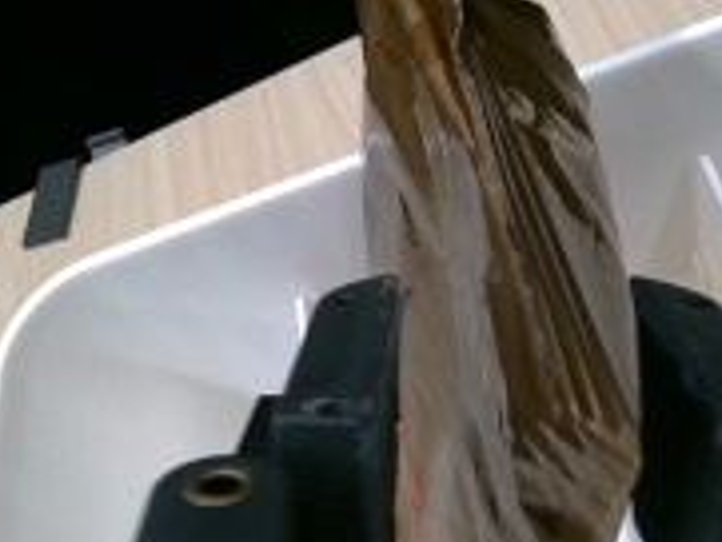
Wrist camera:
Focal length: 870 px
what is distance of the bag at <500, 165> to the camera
77 millimetres
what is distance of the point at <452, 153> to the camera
80 millimetres
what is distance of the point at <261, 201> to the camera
204 millimetres
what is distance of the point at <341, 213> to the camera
209 millimetres
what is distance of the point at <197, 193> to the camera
362 millimetres
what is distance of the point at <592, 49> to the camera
316 millimetres
